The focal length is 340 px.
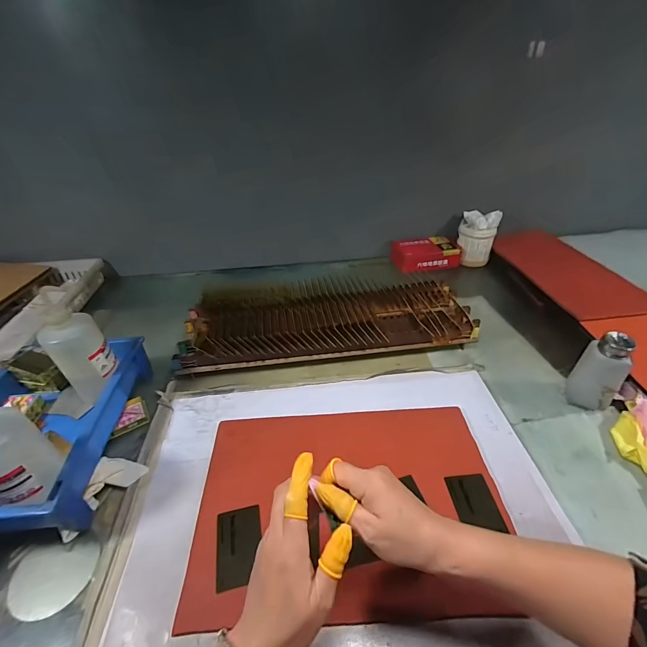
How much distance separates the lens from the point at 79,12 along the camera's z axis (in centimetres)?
88.3

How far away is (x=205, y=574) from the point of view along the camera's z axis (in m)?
0.389

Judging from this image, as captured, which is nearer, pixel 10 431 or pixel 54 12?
pixel 10 431

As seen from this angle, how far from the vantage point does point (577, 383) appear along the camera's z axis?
0.550 metres

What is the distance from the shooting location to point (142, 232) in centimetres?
101.3

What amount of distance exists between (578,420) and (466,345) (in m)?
0.212

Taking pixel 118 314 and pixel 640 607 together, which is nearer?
pixel 640 607

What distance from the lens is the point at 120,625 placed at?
0.363 meters

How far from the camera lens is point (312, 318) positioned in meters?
0.622

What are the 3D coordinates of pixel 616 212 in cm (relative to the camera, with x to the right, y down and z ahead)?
(95.9, -36.5, 112.2)

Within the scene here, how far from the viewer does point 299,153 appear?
1358 millimetres

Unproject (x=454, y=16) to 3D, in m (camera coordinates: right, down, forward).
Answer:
(0.419, -0.983, 1.098)

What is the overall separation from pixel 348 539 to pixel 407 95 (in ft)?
4.818

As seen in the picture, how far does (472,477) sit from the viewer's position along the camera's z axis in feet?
1.513

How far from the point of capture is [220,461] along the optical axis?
501 mm

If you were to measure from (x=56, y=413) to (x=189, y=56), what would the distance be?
1.157 metres

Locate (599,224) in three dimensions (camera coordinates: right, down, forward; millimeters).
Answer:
(936, -337, 1162)

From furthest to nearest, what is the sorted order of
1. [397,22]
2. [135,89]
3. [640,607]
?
1. [397,22]
2. [135,89]
3. [640,607]

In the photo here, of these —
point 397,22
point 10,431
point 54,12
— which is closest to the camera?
point 10,431

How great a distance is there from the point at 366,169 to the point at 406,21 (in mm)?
472

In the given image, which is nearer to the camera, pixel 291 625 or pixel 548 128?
pixel 291 625

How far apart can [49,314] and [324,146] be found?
1.193m

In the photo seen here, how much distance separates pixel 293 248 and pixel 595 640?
1.344m
